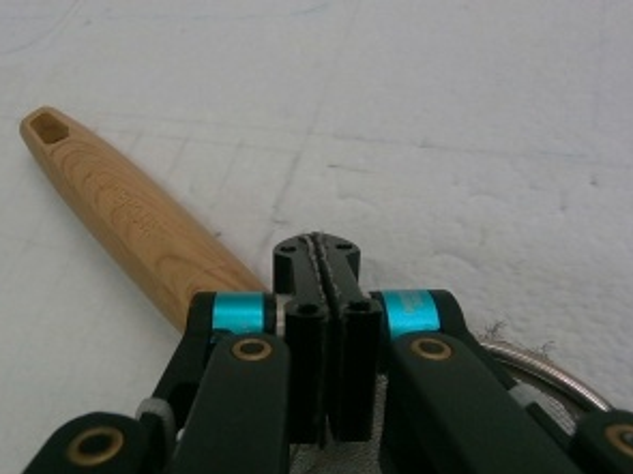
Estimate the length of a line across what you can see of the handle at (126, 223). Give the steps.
Actual size ≈ 2.2 cm
Edges: (105, 246), (160, 188)
Apparent size = √((160 − 105)² + (246 − 188)²) = 80 px
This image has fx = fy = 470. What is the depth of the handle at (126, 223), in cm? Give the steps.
Depth = focal length × actual size / apparent size = 470 × 2.2 / 80 = 12.9 cm
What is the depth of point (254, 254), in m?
0.128
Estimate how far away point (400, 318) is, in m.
0.078
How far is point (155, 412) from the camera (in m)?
0.065
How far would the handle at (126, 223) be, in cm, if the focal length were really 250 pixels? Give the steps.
Depth = focal length × actual size / apparent size = 250 × 2.2 / 80 = 6.9 cm
